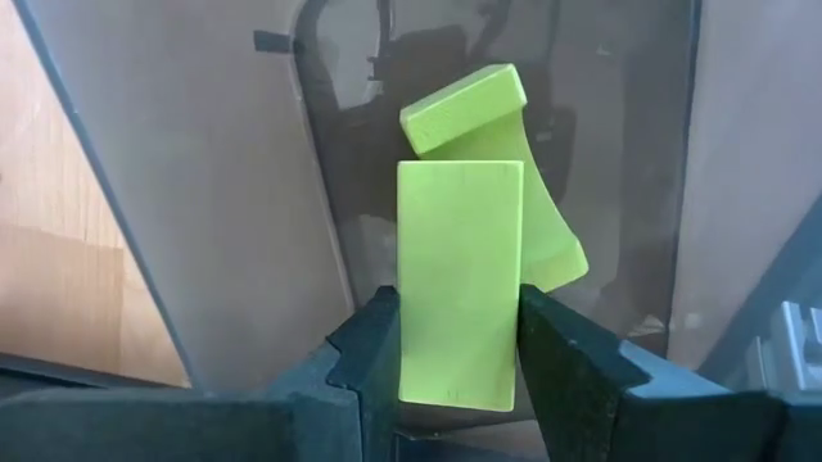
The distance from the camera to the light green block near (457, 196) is 9 cm.
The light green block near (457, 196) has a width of 3 cm.
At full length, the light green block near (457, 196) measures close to 6 cm.
